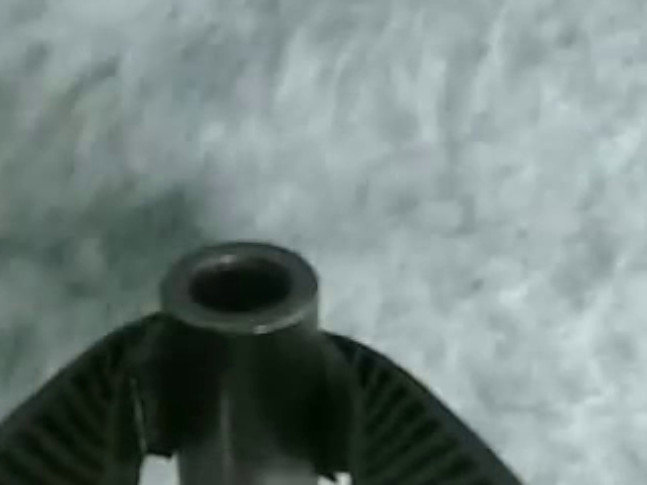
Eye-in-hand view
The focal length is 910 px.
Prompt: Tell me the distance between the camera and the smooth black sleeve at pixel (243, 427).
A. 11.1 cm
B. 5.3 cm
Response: A.

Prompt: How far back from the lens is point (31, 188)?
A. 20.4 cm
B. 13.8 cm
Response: B.

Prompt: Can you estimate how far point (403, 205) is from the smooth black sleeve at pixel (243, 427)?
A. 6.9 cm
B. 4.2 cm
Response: B.

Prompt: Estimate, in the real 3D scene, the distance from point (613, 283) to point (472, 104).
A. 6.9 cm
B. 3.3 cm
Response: B.

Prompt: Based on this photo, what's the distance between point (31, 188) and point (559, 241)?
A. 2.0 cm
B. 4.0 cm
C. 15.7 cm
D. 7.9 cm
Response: D.

